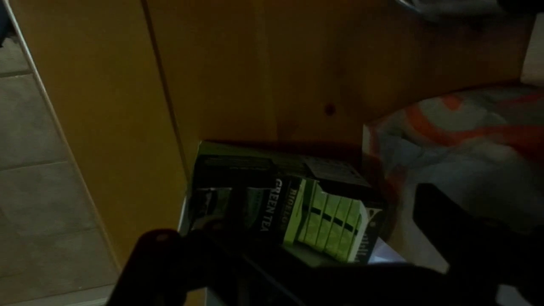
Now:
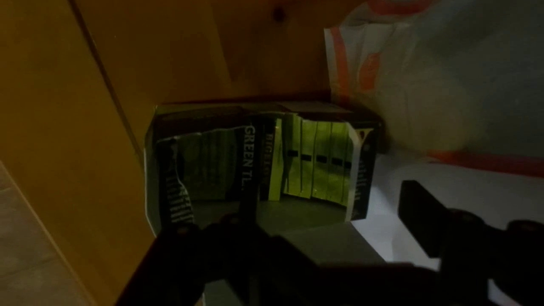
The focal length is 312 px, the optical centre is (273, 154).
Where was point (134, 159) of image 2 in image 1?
hidden
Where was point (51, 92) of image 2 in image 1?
[135, 154]
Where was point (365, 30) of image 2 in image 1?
[399, 140]
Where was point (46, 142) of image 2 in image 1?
[125, 189]
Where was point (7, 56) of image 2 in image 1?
[108, 127]
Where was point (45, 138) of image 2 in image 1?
[124, 186]
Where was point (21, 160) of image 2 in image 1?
[104, 200]
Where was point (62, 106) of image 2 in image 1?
[141, 165]
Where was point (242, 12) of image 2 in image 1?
[295, 106]
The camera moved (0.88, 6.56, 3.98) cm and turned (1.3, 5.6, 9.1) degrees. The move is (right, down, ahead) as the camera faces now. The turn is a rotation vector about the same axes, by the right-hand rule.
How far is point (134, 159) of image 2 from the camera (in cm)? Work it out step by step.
In image 1: hidden, so can't triangulate
Estimated depth ≈ 23.3 cm
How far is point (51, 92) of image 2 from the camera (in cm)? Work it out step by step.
In image 1: (135, 154)
Lens distortion: small
Corrected for the turn = (135, 154) rotated by (-1.3, -5.6, -9.1) degrees = (99, 187)
Disparity in y = 187 - 92 = 95 px
Pixels from centre = 187 - 154 = 33 px
Depth = (focal length * move down - pixels from centre * move ahead) / disparity = (312 * 6.56 - 33 * 3.98) / 95 = (2046.72 - 131.34) / 95 = 1915.38 / 95 = 20.2 cm
